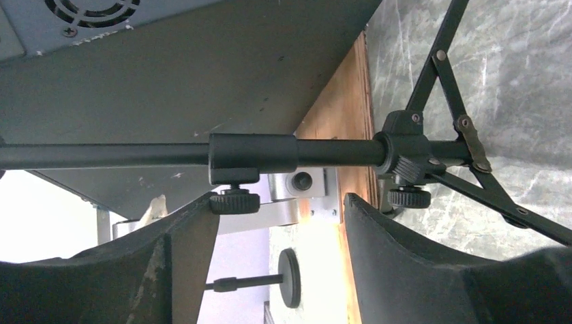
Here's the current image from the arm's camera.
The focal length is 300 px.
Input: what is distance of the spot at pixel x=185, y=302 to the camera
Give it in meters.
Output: 0.104
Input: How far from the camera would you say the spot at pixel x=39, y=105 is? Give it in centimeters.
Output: 14.0
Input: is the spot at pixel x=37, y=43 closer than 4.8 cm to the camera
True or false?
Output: False.
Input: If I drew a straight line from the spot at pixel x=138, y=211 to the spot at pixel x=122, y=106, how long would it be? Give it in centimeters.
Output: 23.8
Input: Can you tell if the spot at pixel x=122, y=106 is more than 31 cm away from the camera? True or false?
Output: False.
